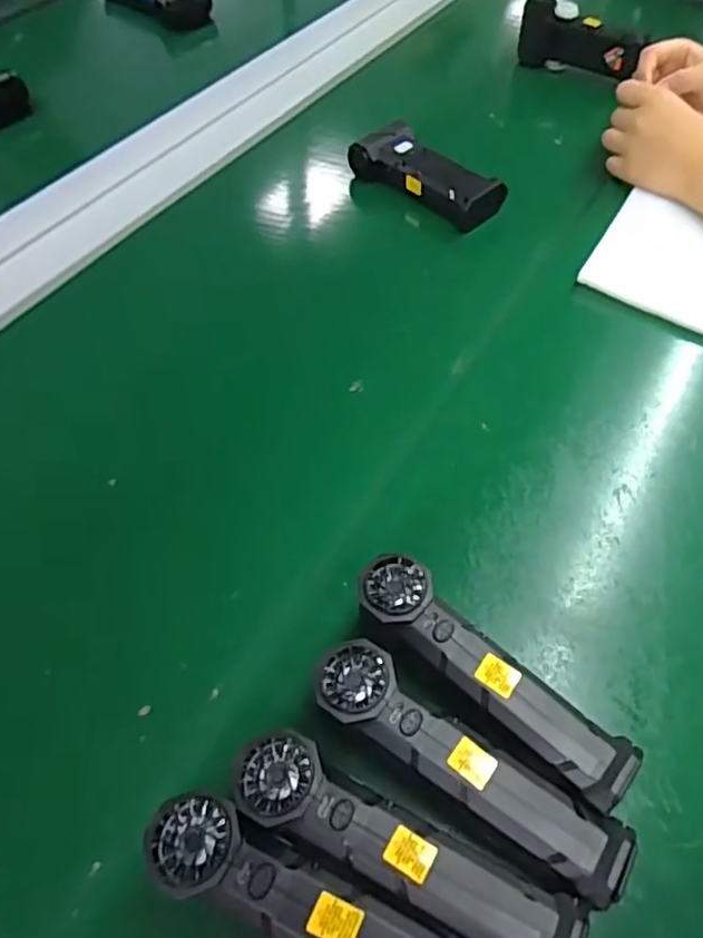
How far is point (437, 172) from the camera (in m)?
0.62
